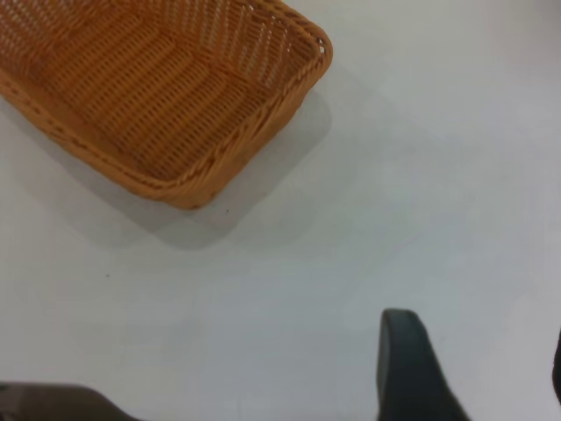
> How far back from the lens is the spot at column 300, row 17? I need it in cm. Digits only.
44.1
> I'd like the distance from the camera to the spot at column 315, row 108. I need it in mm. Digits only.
502
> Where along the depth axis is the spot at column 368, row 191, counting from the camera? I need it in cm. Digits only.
46.4
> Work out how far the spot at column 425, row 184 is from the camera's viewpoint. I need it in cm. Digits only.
46.7
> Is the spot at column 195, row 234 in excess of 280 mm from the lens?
Yes
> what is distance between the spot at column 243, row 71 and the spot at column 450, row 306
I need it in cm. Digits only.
27.5
